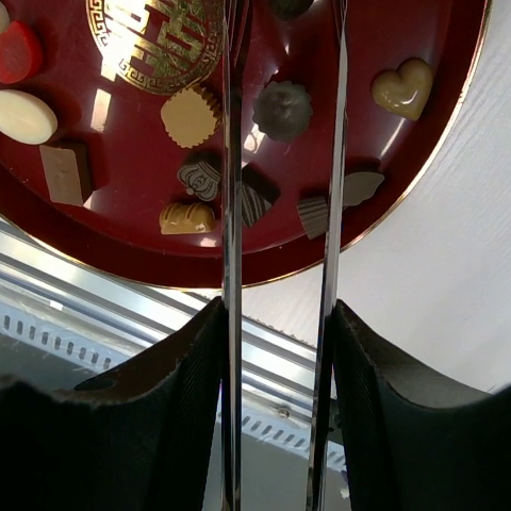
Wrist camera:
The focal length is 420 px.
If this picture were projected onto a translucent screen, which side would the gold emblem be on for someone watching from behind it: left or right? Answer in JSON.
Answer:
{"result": "right"}
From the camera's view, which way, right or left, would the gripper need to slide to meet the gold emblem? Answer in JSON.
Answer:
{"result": "left"}
